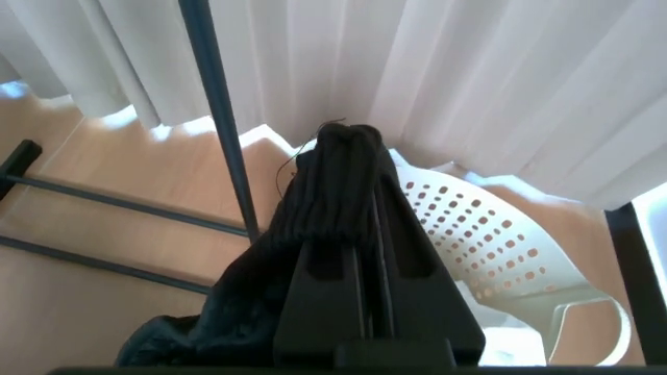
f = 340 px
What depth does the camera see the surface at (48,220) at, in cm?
88.1
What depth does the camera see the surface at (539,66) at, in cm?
69.2
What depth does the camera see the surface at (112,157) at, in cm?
100.3
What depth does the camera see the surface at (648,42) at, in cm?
61.2
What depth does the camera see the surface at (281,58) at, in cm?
78.9
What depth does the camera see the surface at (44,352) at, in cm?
72.6
